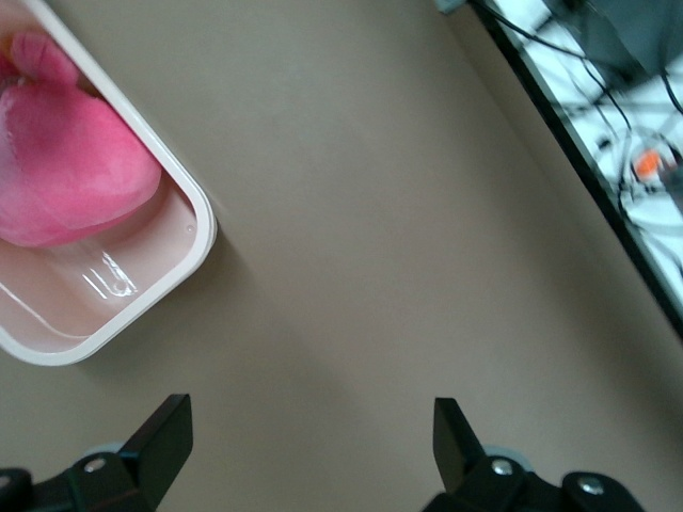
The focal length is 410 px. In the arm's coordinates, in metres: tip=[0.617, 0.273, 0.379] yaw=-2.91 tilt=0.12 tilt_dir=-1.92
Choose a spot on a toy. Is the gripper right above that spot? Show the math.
Toy: at (77, 173)
Where the gripper would land: (313, 300)
Error right in the picture ≈ -0.229 m
Error up in the picture ≈ 0.143 m
Picture right, in the arm's axes = (cos(yaw), sin(yaw)) = (cos(-2.91), sin(-2.91)) = (-0.973, -0.230)
Picture up, in the arm's axes = (-sin(yaw), cos(yaw)) = (0.230, -0.973)
Move = error right × picture right + error up × picture up = -0.229 × (-0.973, -0.230) + 0.143 × (0.230, -0.973) = (0.256, -0.086) m
New position = tip + move = (0.617, 0.273) + (0.256, -0.086) = (0.873, 0.187) m
Length of the move = √(0.256² + (-0.086)²) = 0.270 m
Lined up (within 0.02 m)? 0.270 ≥ 0.02, so no
